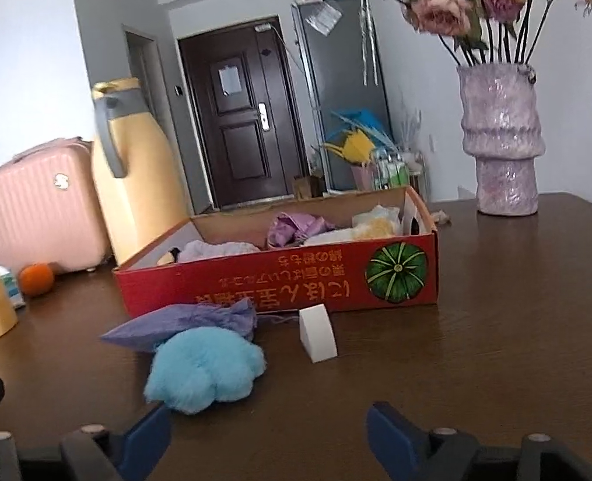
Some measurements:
point (99, 245) camera depth:
713 mm
more remote of point (337, 437) and point (230, 9):
Point (230, 9)
deeper object, point (335, 9) vs point (99, 303):
Point (335, 9)
foreground pick, point (448, 239) vs point (237, 192):
Point (448, 239)
